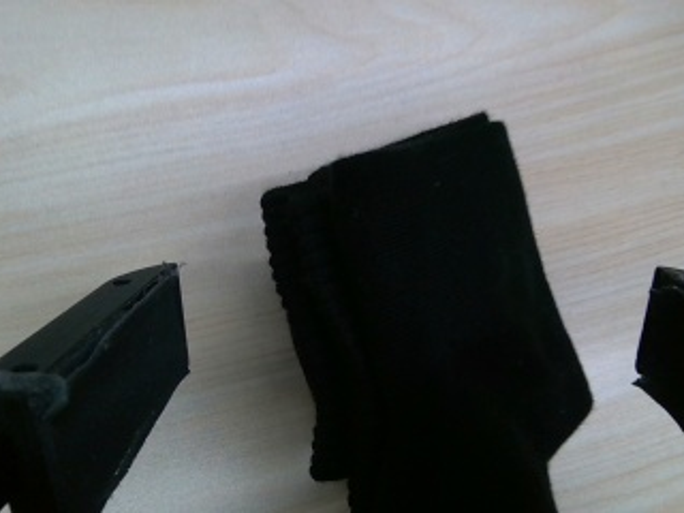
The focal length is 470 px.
| farther of point (319,246) and point (496,112) | point (496,112) |
| point (366,103) z-depth | 146 millimetres |
| point (201,251) depth estimate | 134 millimetres |
| estimated depth of point (537,107) | 153 millimetres |
| distance from camera to point (253,360) | 131 millimetres |
| viewer distance to point (317,125) | 143 millimetres |
| line length point (317,125) to point (201,251) | 51 millimetres |
